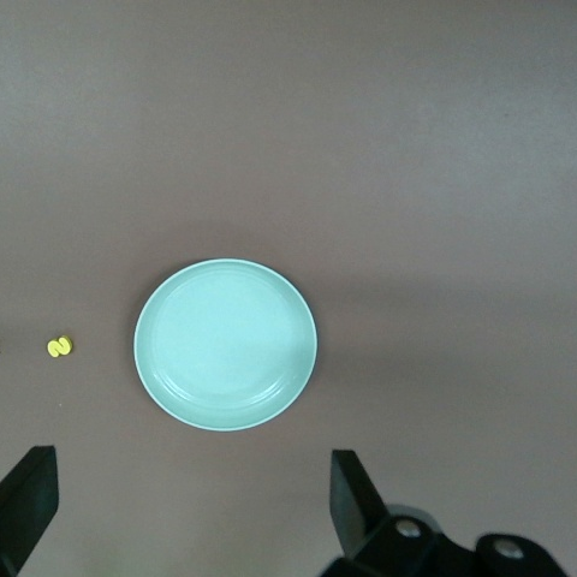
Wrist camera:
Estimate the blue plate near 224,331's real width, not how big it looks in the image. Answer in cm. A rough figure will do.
20
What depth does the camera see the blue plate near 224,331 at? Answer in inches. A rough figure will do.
21
